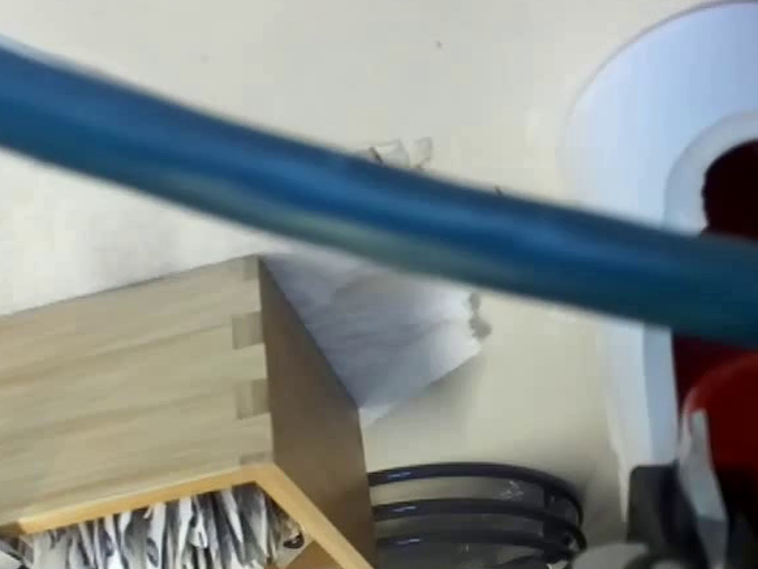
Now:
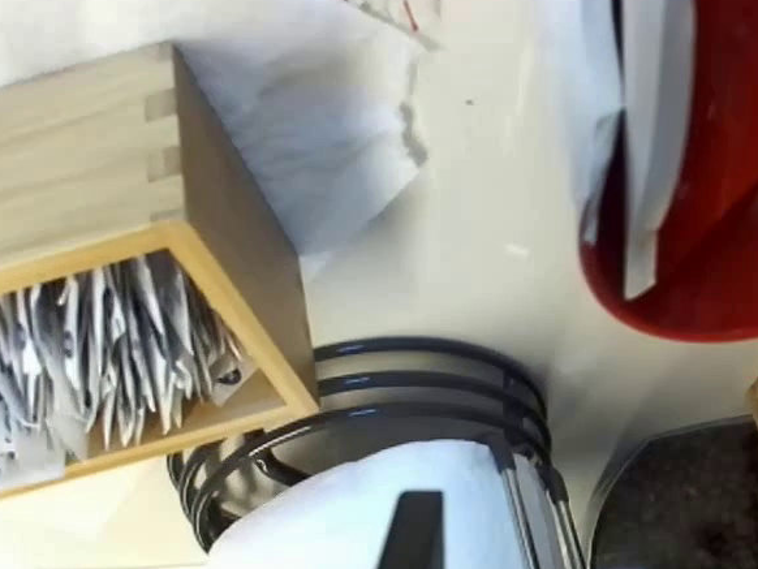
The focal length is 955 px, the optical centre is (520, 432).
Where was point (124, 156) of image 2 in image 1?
[214, 386]
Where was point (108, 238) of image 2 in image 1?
[200, 478]
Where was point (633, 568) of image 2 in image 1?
out of view
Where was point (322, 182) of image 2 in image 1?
[387, 354]
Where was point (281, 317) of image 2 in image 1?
[347, 496]
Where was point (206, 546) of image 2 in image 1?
out of view
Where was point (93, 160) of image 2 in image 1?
[183, 388]
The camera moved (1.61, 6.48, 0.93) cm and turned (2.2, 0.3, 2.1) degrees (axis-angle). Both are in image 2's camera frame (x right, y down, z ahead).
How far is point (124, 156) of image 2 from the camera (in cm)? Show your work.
Match in image 1: (214, 386)
Lens distortion: small
Without the rotation = (214, 386) rotated by (-2.2, -0.3, -2.1) degrees = (208, 434)
Shift in y = 434 - 156 = 278 px
Pixels from centre = 434 - 432 = 2 px
Depth = (focal length × move down - pixels from centre × move ahead) / shift = (955 × 6.48 - 2 × 0.93) / 278 = (6188.4 - 1.86) / 278 = 6186.54 / 278 = 22.3 cm
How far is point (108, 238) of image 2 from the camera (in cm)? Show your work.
Match in image 1: (200, 478)
Lens distortion: small
Without the rotation = (200, 478) rotated by (-2.2, -0.3, -2.1) degrees = (196, 527)
Shift in y = 527 - 238 = 289 px
Pixels from centre = 527 - 432 = 95 px
Depth = (focal length × move down - pixels from centre × move ahead) / shift = (955 × 6.48 - 95 × 0.93) / 289 = (6188.4 - 88.35) / 289 = 6100.05 / 289 = 21.1 cm
